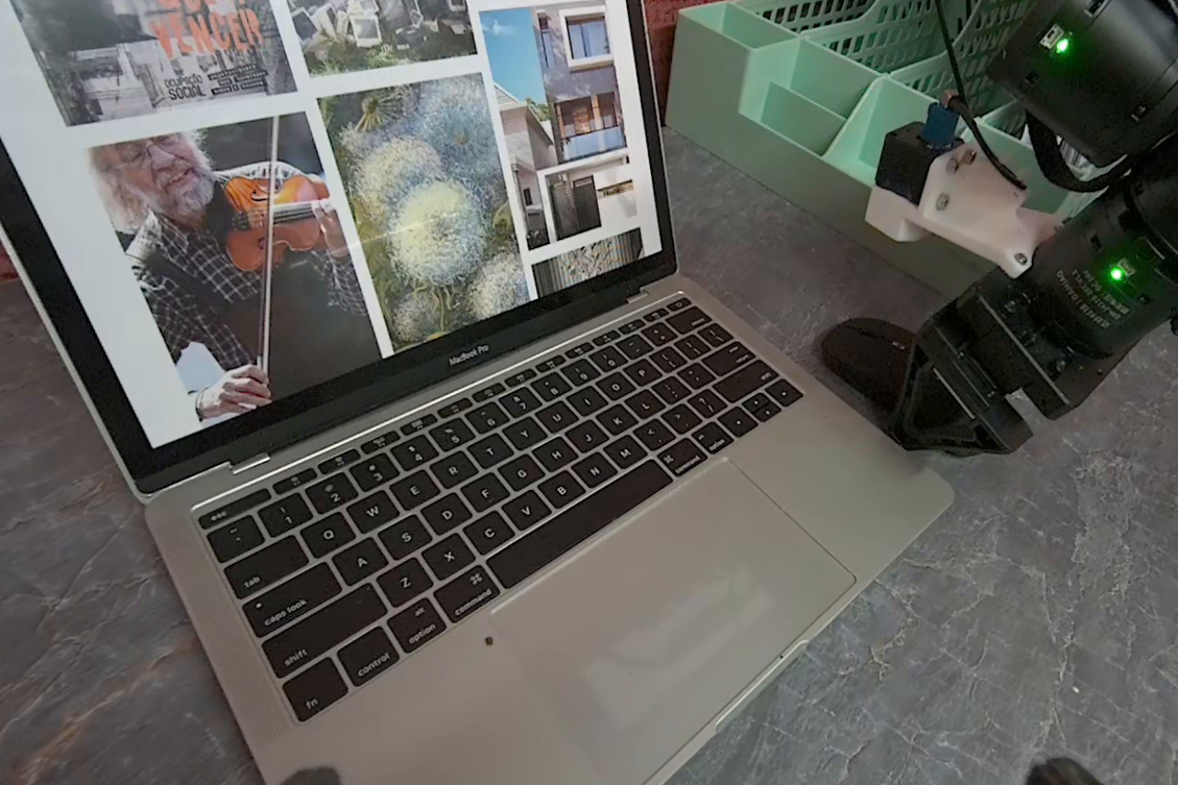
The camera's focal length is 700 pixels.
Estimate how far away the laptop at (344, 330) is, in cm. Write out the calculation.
Real size ≈ 30.3 cm
Edge pixels: (109, 446), (665, 174)
Size in the image = √((665 - 109)² + (446 - 174)²) = 619 px
Distance = focal length × real size / size in the image = 700 × 30.3 / 619 = 34.3 cm
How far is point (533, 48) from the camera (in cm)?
35.9
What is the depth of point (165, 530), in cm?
28.2
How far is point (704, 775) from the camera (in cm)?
25.6
